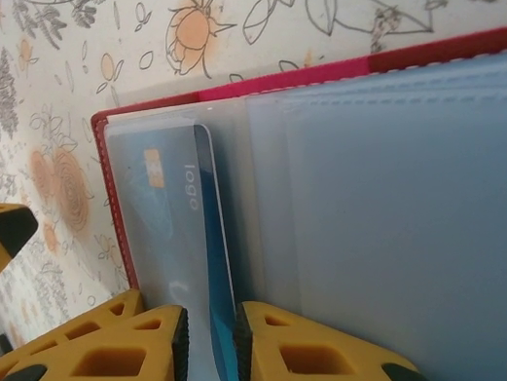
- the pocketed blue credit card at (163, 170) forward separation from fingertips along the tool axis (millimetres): 24
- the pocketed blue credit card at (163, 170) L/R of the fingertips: left
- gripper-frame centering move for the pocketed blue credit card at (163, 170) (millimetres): 13 to the left and 30 up
